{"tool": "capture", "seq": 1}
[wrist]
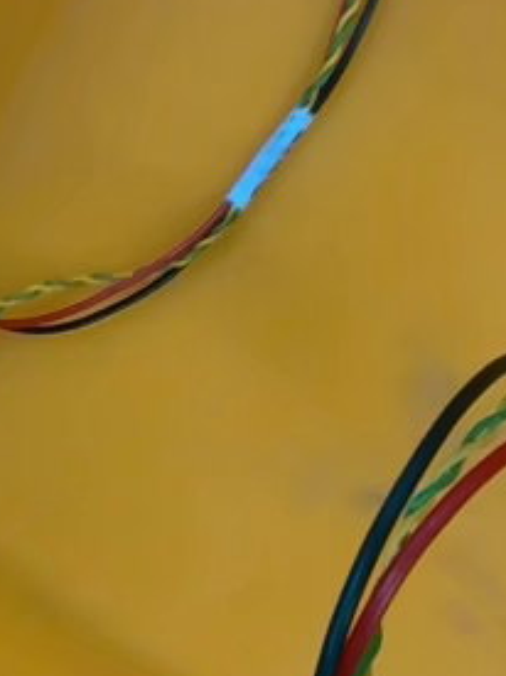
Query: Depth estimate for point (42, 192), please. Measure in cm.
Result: 21.8
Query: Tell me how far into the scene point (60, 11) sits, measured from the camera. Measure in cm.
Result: 21.1
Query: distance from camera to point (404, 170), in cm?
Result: 20.5
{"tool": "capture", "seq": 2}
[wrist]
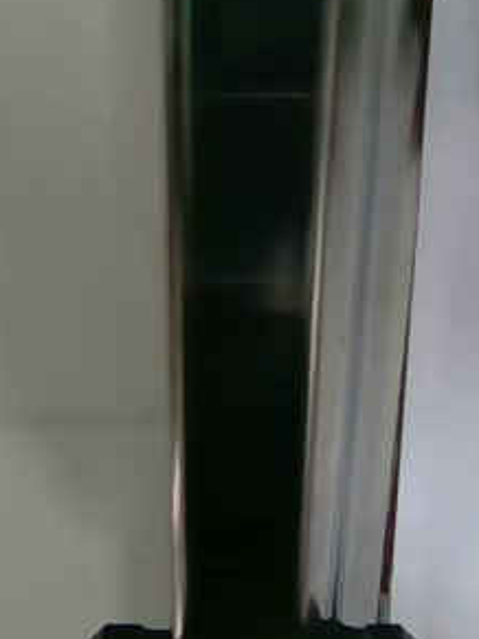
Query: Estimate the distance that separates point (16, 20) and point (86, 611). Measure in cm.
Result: 8.1
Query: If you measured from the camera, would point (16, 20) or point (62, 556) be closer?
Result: point (16, 20)
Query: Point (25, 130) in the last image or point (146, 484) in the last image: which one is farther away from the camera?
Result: point (146, 484) in the last image
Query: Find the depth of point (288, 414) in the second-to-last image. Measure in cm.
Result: 21.8
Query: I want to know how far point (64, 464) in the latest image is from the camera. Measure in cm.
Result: 11.6
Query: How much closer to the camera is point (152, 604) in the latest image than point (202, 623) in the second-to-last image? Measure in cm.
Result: 10.6
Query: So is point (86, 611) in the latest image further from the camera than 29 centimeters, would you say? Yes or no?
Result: no
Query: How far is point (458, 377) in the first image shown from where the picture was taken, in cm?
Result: 21.0
